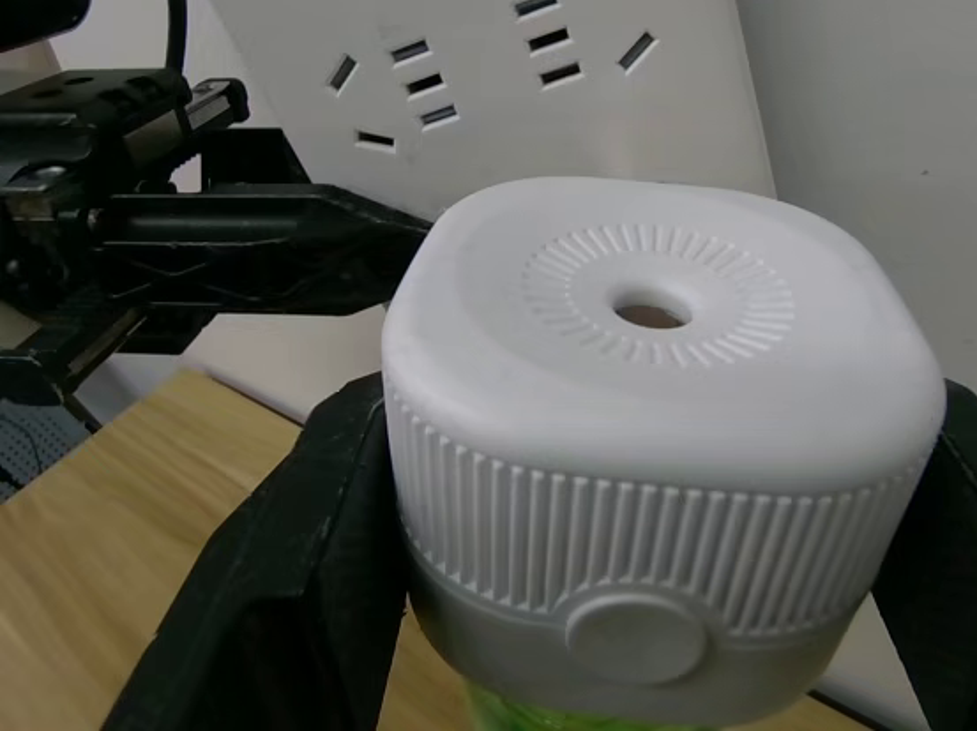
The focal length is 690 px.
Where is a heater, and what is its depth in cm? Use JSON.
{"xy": [654, 429], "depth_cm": 5.9}
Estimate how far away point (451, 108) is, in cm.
13.0
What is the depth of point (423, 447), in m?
0.064
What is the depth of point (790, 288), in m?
0.081
